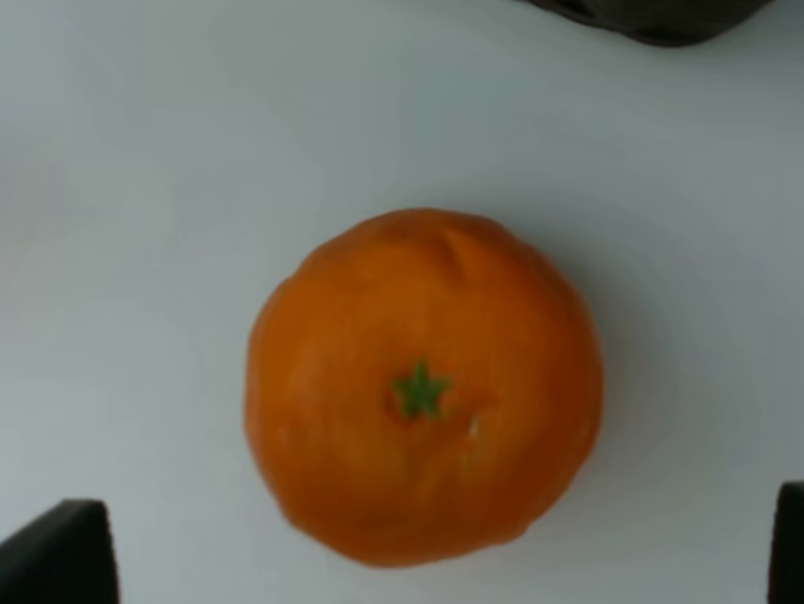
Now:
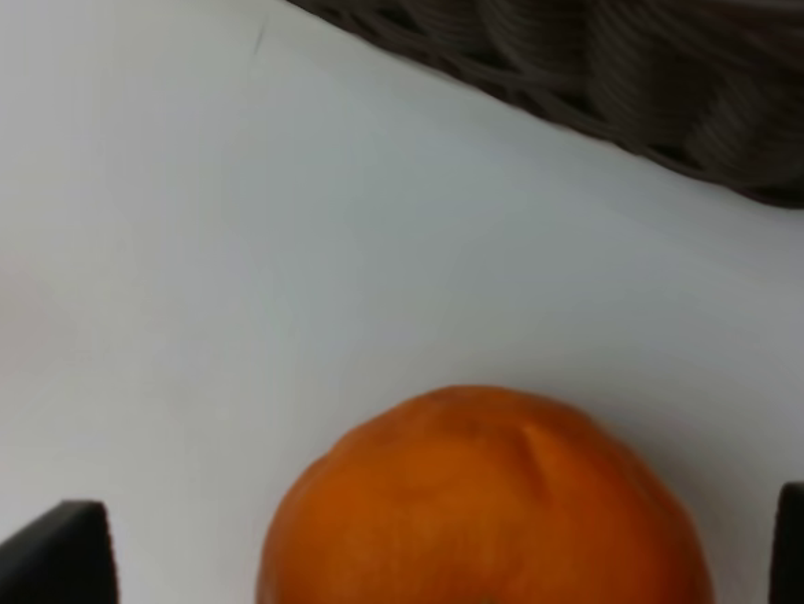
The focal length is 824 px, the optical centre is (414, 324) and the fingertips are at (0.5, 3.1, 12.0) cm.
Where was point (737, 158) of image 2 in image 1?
[613, 4]
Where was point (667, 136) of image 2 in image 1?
out of view
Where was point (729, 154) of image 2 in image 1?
[607, 1]
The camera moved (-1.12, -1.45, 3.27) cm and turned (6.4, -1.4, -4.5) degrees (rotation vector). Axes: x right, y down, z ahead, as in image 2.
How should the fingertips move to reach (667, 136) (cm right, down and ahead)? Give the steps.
Match in image 1: out of view, so can't triangulate
Depth by eye ≈ 14.7 cm
Right of the camera = (x - centre x) · depth / focal length = (667 - 414) · 14.7 / 824 = 4.5 cm
Down from the camera = (y - centre y) · depth / focal length = (136 - 324) · 14.7 / 824 = -3.4 cm
Offset = (right, down, depth) - fingertips = (4.5, -3.4, 14.7) - (0.5, 3.1, 12.0) = (4.0, -6.5, 2.7) cm
Is that point where the fingertips would close? no
